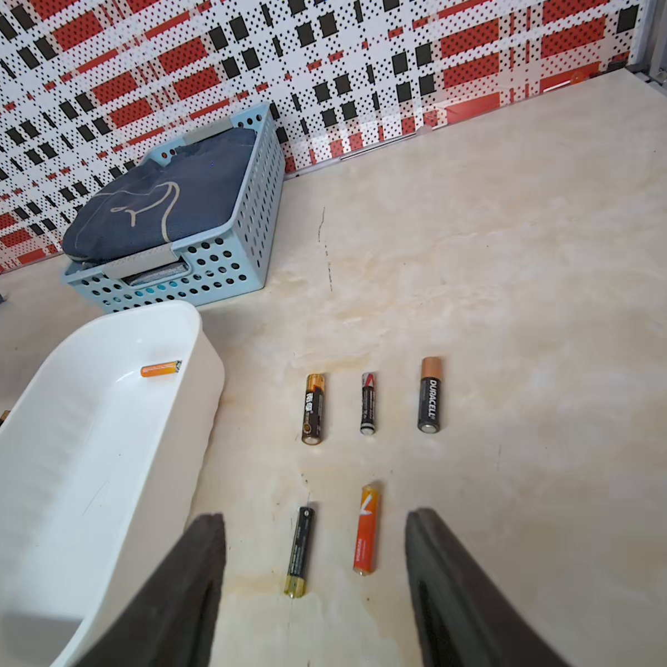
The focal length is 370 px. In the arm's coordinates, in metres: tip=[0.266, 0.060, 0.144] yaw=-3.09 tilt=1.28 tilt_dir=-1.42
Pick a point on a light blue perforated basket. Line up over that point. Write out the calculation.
Light blue perforated basket: pixel (223, 255)
Going straight down, the gripper lands at: (402, 639)
Error right in the image ≈ -0.117 m
Error up in the image ≈ 0.276 m
Image right, in the arm's axes = (cos(yaw), sin(yaw)) = (cos(-3.09), sin(-3.09)) = (-0.999, -0.052)
Image up, in the arm's axes = (-sin(yaw), cos(yaw)) = (0.052, -0.999)
Move = error right · image right + error up · image up = -0.117 · (-0.999, -0.052) + 0.276 · (0.052, -0.999) = (0.131, -0.270) m
New position = tip + move = (0.266, 0.060) + (0.131, -0.270) = (0.397, -0.210) m
Distance to move = √(0.131² + (-0.270)²) = 0.300 m
Lined up before moving (within 0.02 m)? 0.300 ≥ 0.02, so no
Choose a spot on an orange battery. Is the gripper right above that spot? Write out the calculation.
Orange battery: pixel (371, 496)
Going straight down, the gripper lands at: (402, 639)
Error right in the image ≈ -0.006 m
Error up in the image ≈ 0.062 m
Image right, in the arm's axes = (cos(yaw), sin(yaw)) = (cos(-3.09), sin(-3.09)) = (-0.999, -0.052)
Image up, in the arm's axes = (-sin(yaw), cos(yaw)) = (0.052, -0.999)
Move = error right · image right + error up · image up = -0.006 · (-0.999, -0.052) + 0.062 · (0.052, -0.999) = (0.009, -0.062) m
New position = tip + move = (0.266, 0.060) + (0.009, -0.062) = (0.275, -0.002) m
Distance to move = √(0.009² + (-0.062)²) = 0.063 m
Lined up (within 0.02 m)? 0.063 ≥ 0.02, so no
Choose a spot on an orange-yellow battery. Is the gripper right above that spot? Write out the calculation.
Orange-yellow battery: pixel (160, 369)
Going straight down, the gripper lands at: (402, 639)
Error right in the image ≈ -0.194 m
Error up in the image ≈ 0.198 m
Image right, in the arm's axes = (cos(yaw), sin(yaw)) = (cos(-3.09), sin(-3.09)) = (-0.999, -0.052)
Image up, in the arm's axes = (-sin(yaw), cos(yaw)) = (0.052, -0.999)
Move = error right · image right + error up · image up = -0.194 · (-0.999, -0.052) + 0.198 · (0.052, -0.999) = (0.204, -0.188) m
New position = tip + move = (0.266, 0.060) + (0.204, -0.188) = (0.470, -0.128) m
Distance to move = √(0.204² + (-0.188)²) = 0.277 m
Lined up (within 0.02 m)? 0.277 ≥ 0.02, so no
